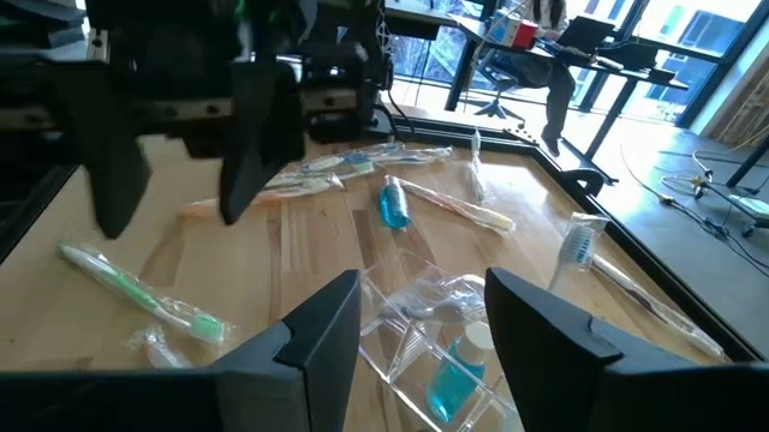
Which vertical adjustment, up or down in the camera picture, aims the jaws straight at the bag at [424, 295]?
Down.

How far in front of the tool tip does the bag at [424, 295] sit along the gripper's axis, ignoring sideways offset? Report lengths in centimeters.
25.8 centimetres.

